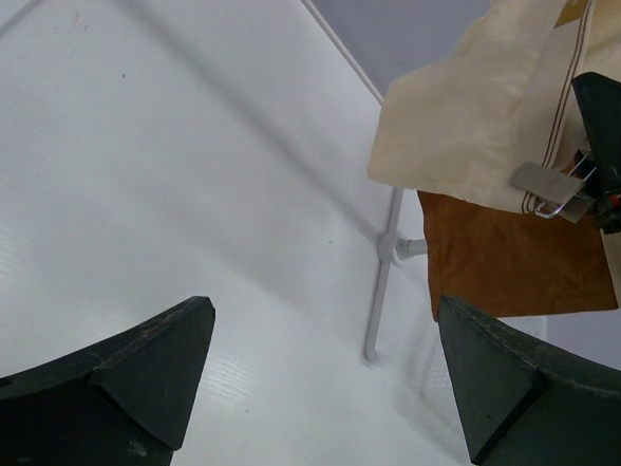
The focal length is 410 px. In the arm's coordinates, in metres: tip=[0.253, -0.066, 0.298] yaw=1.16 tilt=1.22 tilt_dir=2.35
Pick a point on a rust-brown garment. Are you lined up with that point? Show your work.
Rust-brown garment: pixel (514, 264)
Spot straight below the gripper: (88, 320)
Gap right in the image ≈ 0.266 m
Gap up in the image ≈ 0.047 m
Image right, in the arm's axes = (cos(yaw), sin(yaw)) = (cos(1.16), sin(1.16)) = (0.399, 0.917)
Image up, in the arm's axes = (-sin(yaw), cos(yaw)) = (-0.917, 0.399)
Move = gap right × image right + gap up × image up = 0.266 × (0.399, 0.917) + 0.047 × (-0.917, 0.399) = (0.063, 0.263) m
Goal = tip + move = (0.253, -0.066) + (0.063, 0.263) = (0.316, 0.197) m
Length of the move = √(0.063² + 0.263²) = 0.270 m
Lined up (within 0.02 m)? 0.270 ≥ 0.02, so no
